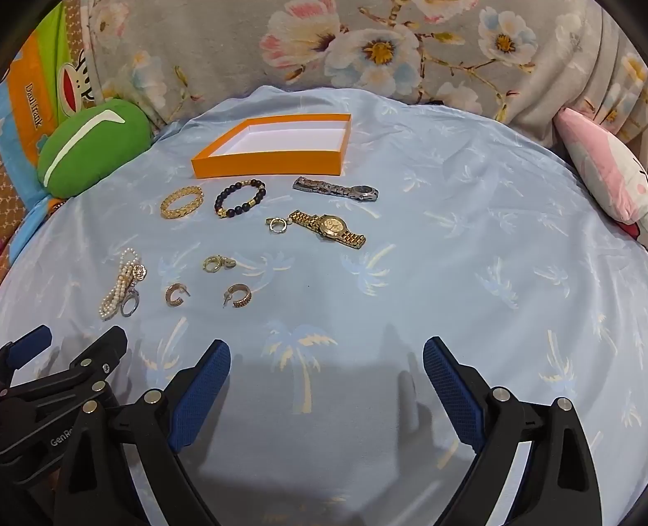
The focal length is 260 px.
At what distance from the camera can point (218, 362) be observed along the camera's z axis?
0.321 ft

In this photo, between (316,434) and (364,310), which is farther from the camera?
(364,310)

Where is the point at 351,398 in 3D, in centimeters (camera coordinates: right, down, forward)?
(1.4, 6.9, 11.8)

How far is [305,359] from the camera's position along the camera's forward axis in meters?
0.14

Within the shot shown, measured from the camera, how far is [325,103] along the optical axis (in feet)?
1.46

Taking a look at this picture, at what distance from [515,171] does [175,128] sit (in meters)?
0.80

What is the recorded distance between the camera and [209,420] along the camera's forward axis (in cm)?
10.7

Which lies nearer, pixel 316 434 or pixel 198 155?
pixel 316 434

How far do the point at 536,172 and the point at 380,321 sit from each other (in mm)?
485

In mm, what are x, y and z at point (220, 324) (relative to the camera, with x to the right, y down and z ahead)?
(-66, 39, 152)

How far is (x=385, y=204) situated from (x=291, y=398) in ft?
0.65

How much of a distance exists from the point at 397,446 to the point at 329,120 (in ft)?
1.58

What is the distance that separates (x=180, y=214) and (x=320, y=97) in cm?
37.7

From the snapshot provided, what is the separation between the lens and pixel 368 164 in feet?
1.04

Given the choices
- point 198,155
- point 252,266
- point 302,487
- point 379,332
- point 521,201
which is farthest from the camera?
point 198,155

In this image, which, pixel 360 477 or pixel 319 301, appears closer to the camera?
pixel 360 477

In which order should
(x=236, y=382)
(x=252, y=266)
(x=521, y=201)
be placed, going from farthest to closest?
1. (x=521, y=201)
2. (x=252, y=266)
3. (x=236, y=382)

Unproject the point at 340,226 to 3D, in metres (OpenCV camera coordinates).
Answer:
(0.013, -0.030, 0.210)

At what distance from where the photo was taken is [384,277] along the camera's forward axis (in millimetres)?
177

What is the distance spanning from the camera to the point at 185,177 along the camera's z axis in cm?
33.0

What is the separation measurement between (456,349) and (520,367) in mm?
49

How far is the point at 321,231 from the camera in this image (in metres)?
0.21

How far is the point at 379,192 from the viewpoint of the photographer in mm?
265
